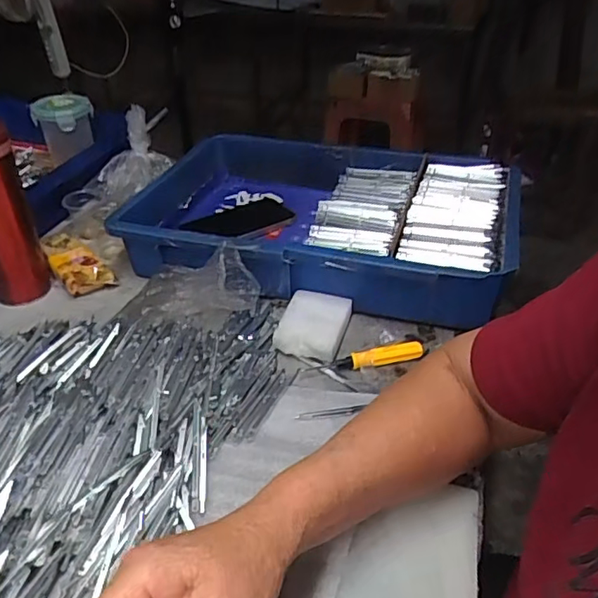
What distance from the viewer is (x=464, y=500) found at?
1.285 feet

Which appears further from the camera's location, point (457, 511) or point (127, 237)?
point (127, 237)

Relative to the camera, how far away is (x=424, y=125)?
163.7cm

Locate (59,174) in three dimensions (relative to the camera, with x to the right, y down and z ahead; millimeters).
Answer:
(-305, -158, 710)

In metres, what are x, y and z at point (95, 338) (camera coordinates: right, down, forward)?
(-0.189, 0.036, 0.517)

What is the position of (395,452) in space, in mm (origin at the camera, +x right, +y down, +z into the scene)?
(57, 91, 330)

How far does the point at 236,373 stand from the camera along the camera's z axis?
0.49m

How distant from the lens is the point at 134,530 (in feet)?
1.22

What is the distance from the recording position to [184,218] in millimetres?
712

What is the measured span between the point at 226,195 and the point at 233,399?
41.3 centimetres

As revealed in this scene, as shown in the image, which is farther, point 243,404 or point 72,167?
point 72,167

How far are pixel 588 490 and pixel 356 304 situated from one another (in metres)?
0.32

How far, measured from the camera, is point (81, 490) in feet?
1.26

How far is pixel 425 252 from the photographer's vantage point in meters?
0.55

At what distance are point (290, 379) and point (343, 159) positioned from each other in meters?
0.34

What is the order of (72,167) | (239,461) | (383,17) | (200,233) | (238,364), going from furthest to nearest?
1. (383,17)
2. (72,167)
3. (200,233)
4. (238,364)
5. (239,461)

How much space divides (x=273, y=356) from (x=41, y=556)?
0.794 feet

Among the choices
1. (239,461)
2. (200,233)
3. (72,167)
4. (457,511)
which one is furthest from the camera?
(72,167)

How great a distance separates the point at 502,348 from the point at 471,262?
0.682 feet

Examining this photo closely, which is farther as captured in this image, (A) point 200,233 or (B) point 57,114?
(B) point 57,114

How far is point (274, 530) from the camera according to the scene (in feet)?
0.89

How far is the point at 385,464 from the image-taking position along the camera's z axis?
1.064 ft

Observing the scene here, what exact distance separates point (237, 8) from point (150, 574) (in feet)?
5.61
